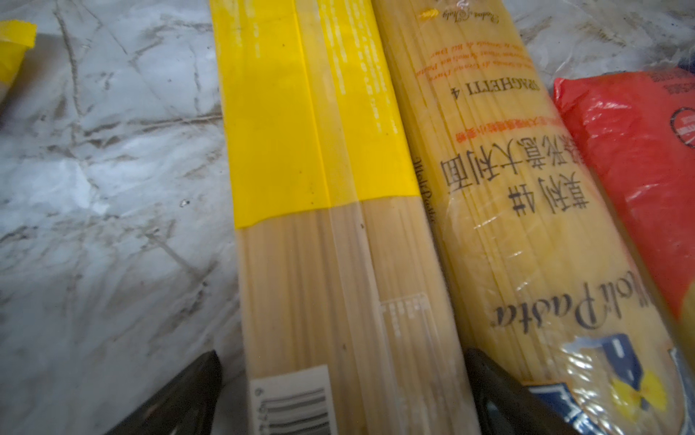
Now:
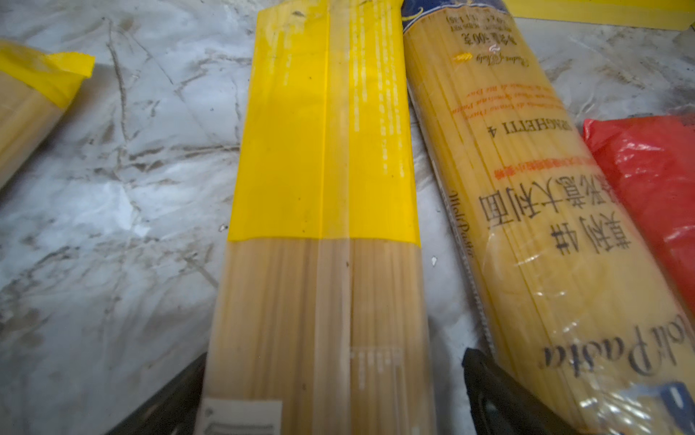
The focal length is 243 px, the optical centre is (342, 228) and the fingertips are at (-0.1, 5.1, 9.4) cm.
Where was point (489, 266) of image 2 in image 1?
[449, 231]
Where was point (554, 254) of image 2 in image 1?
[511, 216]
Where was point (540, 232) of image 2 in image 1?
[498, 195]
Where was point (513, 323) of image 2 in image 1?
[470, 285]
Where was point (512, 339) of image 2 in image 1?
[468, 301]
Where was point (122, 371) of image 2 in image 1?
[87, 345]
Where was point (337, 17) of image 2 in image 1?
out of view
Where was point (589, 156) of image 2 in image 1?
[556, 117]
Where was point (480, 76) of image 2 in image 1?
[446, 34]
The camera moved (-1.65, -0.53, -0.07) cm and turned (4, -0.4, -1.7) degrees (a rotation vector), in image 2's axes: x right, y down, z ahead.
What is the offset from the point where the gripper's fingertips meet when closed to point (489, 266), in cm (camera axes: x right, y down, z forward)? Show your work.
Match in image 1: (449, 231)
Lens distortion: small
Corrected for the turn = (449, 231) rotated by (-4, 0.4, 1.7) degrees = (451, 251)
Disparity in x = 451 - 489 = -38 px
Pixels from centre = 451 - 342 = 109 px
Depth = (focal length * move right - pixels from centre * move ahead) / disparity = (243 * (-1.65) - 109 * (-0.07)) / (-38) = (-400.95 - (-7.63)) / (-38) = -393.32 / (-38) = 10.4 cm
Right of the camera = (x - centre x) * depth / focal length = (489 - 342) * 10.4 / 243 = 6.3 cm
Down from the camera = (y - centre y) * depth / focal length = (266 - 228) * 10.4 / 243 = 1.6 cm
Offset = (right, down, depth) - fingertips = (6.3, 1.6, 10.4) - (-0.1, 5.1, 9.4) = (6.4, -3.5, 1.0) cm
Between the fingers? no
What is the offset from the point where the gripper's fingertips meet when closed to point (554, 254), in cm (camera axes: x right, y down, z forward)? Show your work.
Match in image 1: (511, 216)
Lens distortion: small
Corrected for the turn = (511, 216) rotated by (-4, 0.4, 1.7) degrees = (514, 238)
Disparity in x = 514 - 554 = -40 px
Pixels from centre = 514 - 342 = 172 px
Depth = (focal length * move right - pixels from centre * move ahead) / disparity = (243 * (-1.65) - 172 * (-0.07)) / (-40) = (-400.95 - (-12.04)) / (-40) = -388.91 / (-40) = 9.7 cm
Right of the camera = (x - centre x) * depth / focal length = (554 - 342) * 9.7 / 243 = 8.5 cm
Down from the camera = (y - centre y) * depth / focal length = (254 - 228) * 9.7 / 243 = 1.0 cm
Offset = (right, down, depth) - fingertips = (8.5, 1.0, 9.7) - (-0.1, 5.1, 9.4) = (8.6, -4.1, 0.3) cm
Between the fingers? no
